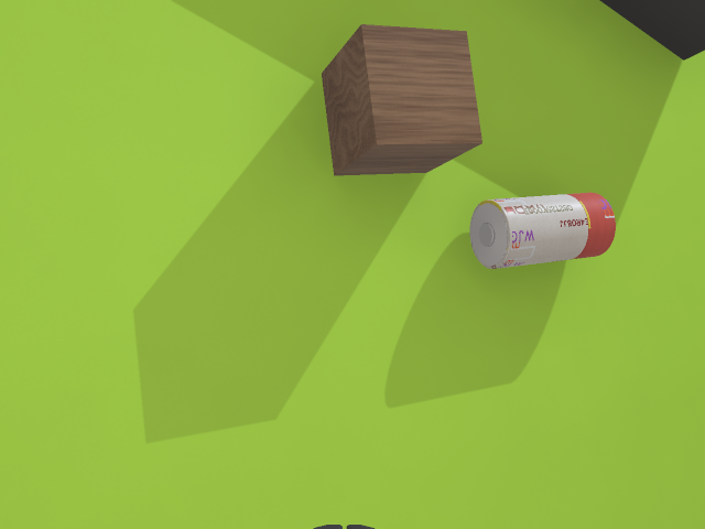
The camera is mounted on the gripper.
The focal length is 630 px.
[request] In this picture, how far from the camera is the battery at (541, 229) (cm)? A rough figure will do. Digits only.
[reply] 23
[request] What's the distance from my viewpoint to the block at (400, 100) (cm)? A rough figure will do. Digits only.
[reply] 20
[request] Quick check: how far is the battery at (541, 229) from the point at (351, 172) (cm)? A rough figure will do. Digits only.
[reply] 7
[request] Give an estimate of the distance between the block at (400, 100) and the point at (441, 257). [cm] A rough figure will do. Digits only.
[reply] 7
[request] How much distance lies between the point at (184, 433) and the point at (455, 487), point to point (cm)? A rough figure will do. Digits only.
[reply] 10
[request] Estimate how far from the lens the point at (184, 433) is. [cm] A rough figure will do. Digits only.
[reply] 20
